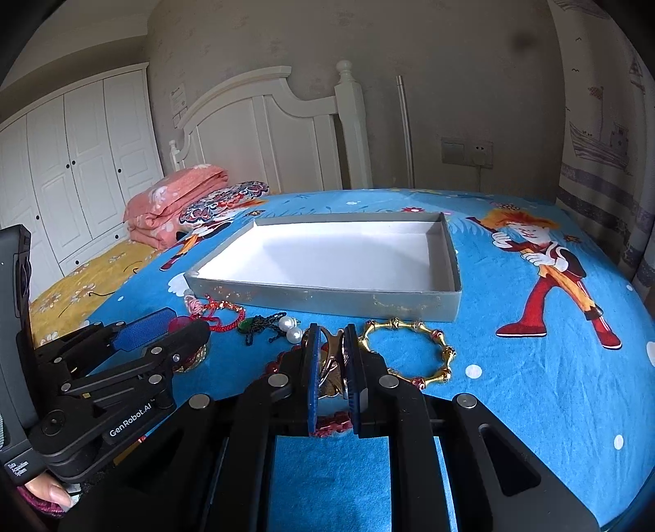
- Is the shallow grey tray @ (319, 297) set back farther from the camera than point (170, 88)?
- no
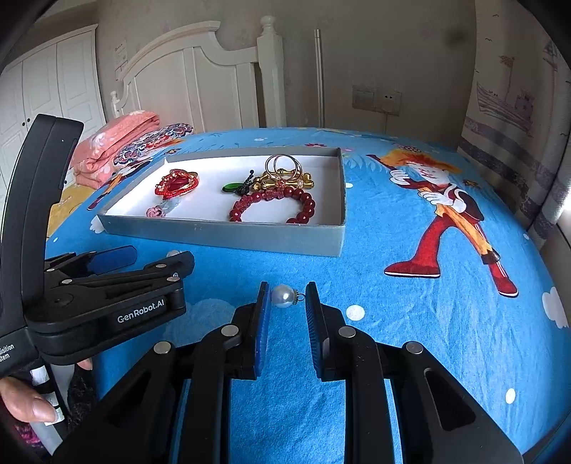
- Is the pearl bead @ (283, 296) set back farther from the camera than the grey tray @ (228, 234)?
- no
